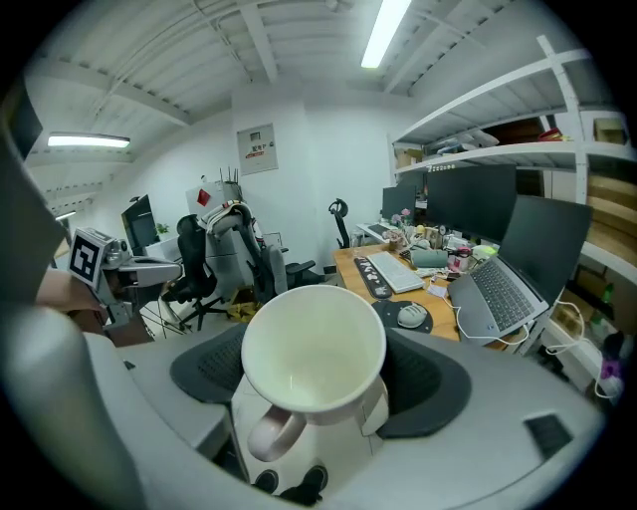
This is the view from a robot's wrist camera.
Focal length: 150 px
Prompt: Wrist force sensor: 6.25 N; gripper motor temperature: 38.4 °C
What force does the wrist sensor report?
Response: 6.25 N

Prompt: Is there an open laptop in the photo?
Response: Yes, there is.

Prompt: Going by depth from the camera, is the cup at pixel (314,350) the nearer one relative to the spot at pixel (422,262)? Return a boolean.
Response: true

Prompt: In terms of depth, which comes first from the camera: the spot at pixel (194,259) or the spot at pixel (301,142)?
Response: the spot at pixel (194,259)

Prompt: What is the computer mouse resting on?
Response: The computer mouse is on a dark mouse pad on the desk.

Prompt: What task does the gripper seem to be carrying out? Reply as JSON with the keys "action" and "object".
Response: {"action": "holding or moving", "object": "mug"}

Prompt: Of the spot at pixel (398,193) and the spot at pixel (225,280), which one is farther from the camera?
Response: the spot at pixel (225,280)

